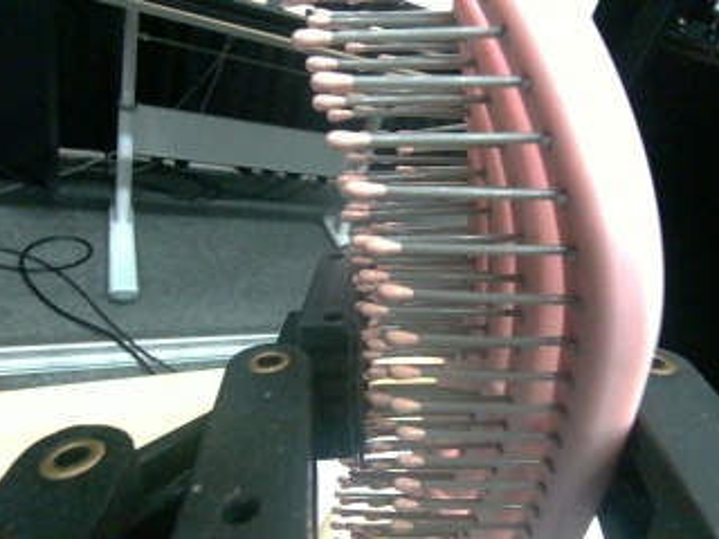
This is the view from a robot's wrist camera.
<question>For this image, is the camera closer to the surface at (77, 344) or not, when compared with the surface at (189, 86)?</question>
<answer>Yep</answer>
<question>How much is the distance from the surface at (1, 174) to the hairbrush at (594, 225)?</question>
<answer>1.97 m</answer>
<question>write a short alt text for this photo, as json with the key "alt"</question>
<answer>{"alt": "a pink hairbrush with grey bristles held up close between black gripper parts"}</answer>
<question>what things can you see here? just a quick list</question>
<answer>pink hairbrush, black gripper, cables, metal table leg</answer>
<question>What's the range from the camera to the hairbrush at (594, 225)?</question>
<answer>0.06 m</answer>
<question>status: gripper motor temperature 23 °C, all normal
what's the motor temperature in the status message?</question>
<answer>the gripper motor is at 23 °C.</answer>
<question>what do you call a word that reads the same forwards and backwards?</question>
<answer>a palindrome</answer>
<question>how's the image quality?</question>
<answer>a bit soft and grainy</answer>
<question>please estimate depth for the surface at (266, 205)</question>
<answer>1.94 m</answer>
